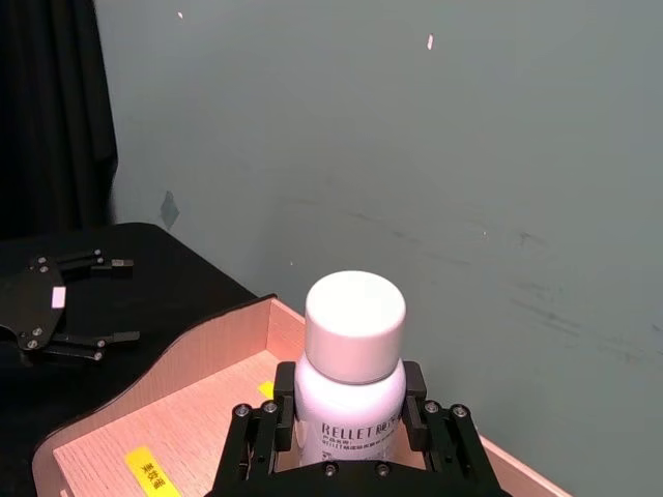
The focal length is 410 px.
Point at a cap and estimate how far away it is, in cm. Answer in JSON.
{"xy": [355, 308], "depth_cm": 13.2}
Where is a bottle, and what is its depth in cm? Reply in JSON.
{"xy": [348, 370], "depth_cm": 12.8}
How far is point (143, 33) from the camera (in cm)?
69.9
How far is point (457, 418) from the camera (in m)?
0.135
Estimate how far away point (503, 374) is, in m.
0.382
